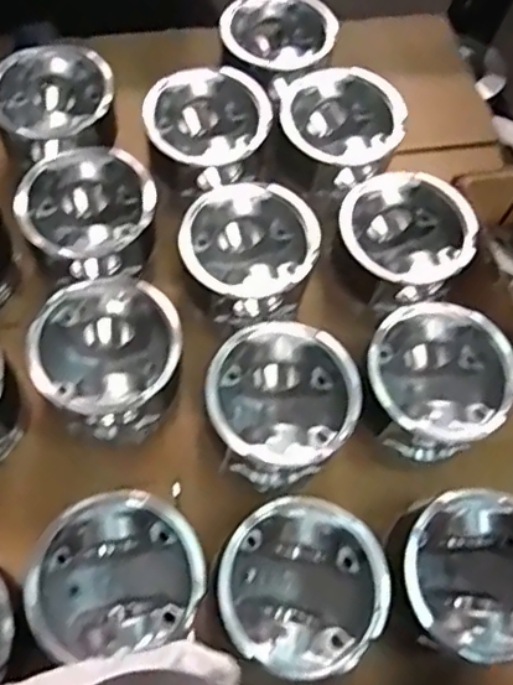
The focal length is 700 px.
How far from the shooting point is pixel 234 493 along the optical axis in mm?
582

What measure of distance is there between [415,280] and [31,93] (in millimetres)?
398

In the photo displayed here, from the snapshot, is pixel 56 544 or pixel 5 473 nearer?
pixel 56 544

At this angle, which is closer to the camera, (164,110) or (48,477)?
(48,477)

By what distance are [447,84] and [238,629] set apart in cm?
62.4

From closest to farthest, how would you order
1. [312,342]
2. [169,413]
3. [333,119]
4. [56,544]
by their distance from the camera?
[56,544]
[312,342]
[169,413]
[333,119]

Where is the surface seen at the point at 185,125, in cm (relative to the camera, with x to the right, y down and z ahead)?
(-6.9, -21.0, 66.2)

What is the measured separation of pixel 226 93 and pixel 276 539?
16.36 inches

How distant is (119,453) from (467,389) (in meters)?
0.294

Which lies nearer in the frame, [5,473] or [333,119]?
[5,473]

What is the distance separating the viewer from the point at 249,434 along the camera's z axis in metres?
0.523

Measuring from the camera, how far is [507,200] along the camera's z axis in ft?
2.154

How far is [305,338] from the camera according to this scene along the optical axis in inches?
21.49

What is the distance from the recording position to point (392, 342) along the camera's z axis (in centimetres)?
56.8

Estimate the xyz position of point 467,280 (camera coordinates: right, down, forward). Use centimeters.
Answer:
(18.1, -5.4, 60.4)

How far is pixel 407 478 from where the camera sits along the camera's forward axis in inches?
24.23

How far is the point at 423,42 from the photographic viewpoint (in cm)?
81.0

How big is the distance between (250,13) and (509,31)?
12.98 inches

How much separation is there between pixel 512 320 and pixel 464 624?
23.4 cm

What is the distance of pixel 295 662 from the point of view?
1.524 feet

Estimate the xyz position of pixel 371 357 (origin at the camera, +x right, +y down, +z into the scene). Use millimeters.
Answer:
(90, 11, 551)

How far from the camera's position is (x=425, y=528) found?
509mm

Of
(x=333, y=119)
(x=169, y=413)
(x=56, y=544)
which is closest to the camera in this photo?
(x=56, y=544)
